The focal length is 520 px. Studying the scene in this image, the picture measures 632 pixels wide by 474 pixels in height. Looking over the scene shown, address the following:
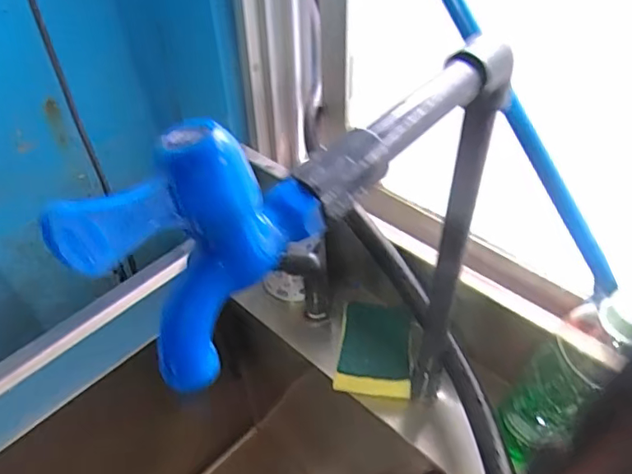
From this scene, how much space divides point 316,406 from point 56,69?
601 mm

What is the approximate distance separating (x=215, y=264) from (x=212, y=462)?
71.5 cm

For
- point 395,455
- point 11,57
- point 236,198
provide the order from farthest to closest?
point 395,455
point 11,57
point 236,198

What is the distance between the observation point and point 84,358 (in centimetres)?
54.7

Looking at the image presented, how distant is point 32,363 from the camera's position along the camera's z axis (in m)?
0.540

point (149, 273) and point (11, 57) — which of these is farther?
point (149, 273)

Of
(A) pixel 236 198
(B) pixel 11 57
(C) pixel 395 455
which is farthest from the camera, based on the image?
(C) pixel 395 455

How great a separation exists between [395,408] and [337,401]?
1.068ft

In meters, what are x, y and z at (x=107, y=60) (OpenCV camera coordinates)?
(-0.300, -0.254, 0.738)

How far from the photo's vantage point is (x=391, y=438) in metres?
0.807

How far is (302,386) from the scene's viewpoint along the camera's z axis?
0.836 meters

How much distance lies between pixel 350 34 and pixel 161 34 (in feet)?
0.851

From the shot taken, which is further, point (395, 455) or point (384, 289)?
point (395, 455)

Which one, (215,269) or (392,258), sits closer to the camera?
(215,269)

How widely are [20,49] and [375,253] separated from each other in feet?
1.272

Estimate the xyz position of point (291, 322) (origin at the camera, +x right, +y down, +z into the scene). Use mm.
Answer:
(-29, 101, 619)

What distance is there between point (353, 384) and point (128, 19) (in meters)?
0.542

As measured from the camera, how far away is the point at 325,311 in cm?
58.9

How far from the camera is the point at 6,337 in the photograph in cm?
71.3

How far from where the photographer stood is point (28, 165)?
60.4 centimetres

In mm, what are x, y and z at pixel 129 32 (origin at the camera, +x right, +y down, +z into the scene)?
(-256, -281, 706)

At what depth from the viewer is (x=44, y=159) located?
0.613 metres

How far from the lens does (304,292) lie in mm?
591
